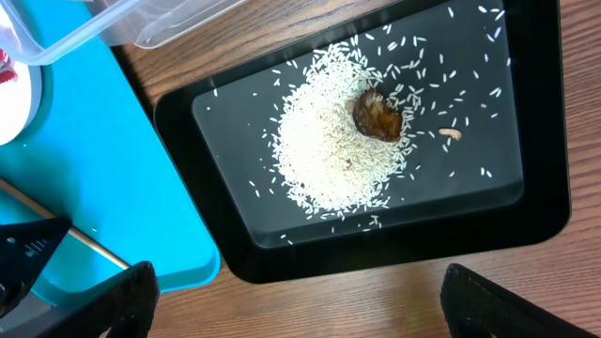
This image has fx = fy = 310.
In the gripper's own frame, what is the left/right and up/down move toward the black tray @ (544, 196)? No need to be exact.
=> Move the gripper 18 cm right and 4 cm down.
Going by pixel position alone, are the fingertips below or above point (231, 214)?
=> In the photo, the fingertips are below point (231, 214).
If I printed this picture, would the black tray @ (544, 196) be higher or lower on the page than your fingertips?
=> The black tray @ (544, 196) is higher in the picture.
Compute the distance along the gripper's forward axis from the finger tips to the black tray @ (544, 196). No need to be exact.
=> Still 13 cm.
